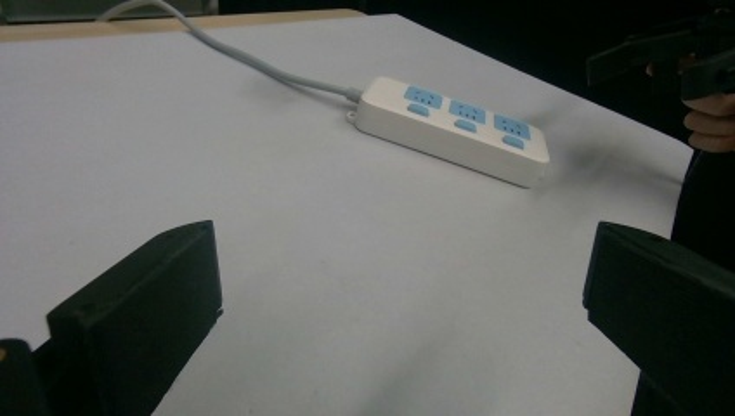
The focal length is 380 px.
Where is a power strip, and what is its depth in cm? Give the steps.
Pixel: (404, 115)
Opposite edges: (360, 98), (547, 162)
Size in the image = sqrt((547 - 360)^2 + (162 - 98)^2) = 198 px
Real size: about 16.3 cm
Distance = focal length * real size / size in the image = 380 * 16.3 / 198 = 31.3 cm
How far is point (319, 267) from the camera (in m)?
0.211
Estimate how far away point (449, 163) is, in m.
0.324
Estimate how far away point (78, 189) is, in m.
0.216
